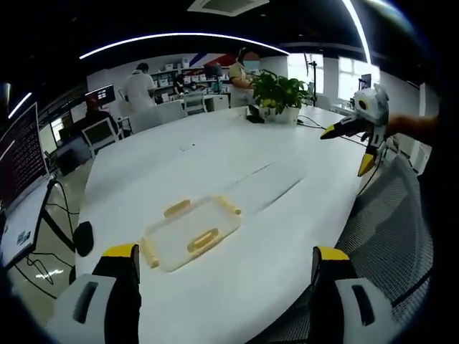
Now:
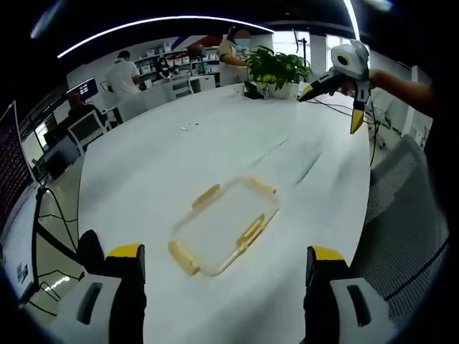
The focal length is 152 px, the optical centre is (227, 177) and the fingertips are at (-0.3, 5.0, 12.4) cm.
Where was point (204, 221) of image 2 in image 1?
[172, 228]
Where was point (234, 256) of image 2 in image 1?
[187, 259]
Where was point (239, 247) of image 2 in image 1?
[192, 252]
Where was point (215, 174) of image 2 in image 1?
[194, 190]
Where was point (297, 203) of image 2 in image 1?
[257, 225]
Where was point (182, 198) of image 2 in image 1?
[161, 207]
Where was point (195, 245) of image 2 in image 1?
[161, 245]
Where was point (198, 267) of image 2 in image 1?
[157, 262]
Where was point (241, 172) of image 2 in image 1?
[216, 191]
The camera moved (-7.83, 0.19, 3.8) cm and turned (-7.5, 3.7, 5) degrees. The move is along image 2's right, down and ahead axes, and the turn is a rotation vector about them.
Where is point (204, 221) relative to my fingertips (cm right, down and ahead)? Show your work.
Same point in image 1: (172, 228)
Lens distortion: too large to triangulate
Depth: about 23.9 cm
Right of the camera: about -3.8 cm
Down from the camera: about 7.3 cm
From the fingertips = (right, down, depth) - fingertips = (-3.8, 7.3, 23.9) - (-0.3, 5.0, 12.4) = (-3.5, 2.3, 11.5) cm
Between the fingers? no
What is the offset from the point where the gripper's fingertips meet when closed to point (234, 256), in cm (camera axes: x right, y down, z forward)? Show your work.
Same point in image 1: (187, 259)
Lens distortion: too large to triangulate
Depth: about 19.2 cm
Right of the camera: about 0.9 cm
Down from the camera: about 11.0 cm
From the fingertips = (right, down, depth) - fingertips = (0.9, 11.0, 19.2) - (-0.3, 5.0, 12.4) = (1.2, 6.0, 6.8) cm
Between the fingers? no
